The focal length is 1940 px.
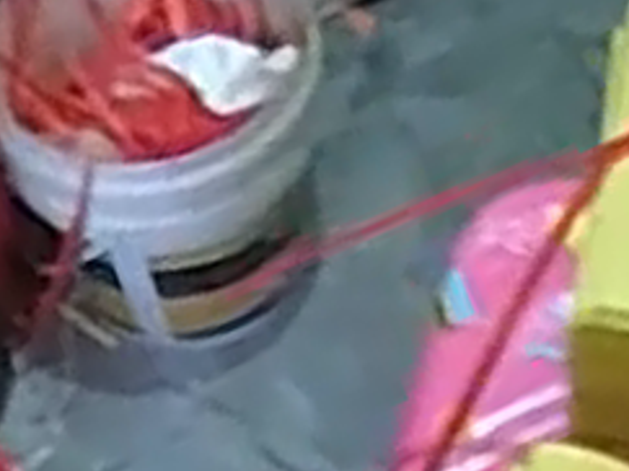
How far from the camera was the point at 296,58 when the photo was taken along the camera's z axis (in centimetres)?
139.7

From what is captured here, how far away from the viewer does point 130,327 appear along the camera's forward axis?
154.9 centimetres

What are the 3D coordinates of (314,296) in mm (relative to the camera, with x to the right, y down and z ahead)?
(0, 51, 1631)

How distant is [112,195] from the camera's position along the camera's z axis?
1.377 meters

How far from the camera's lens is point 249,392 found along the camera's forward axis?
1637mm

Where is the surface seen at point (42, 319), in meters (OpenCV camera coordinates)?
(-0.210, 0.065, 1.513)

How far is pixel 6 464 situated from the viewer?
4.984 feet

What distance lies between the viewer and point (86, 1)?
4.867ft

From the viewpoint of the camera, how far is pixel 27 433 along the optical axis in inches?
59.92

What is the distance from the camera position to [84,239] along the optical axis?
1392mm

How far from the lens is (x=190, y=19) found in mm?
1503
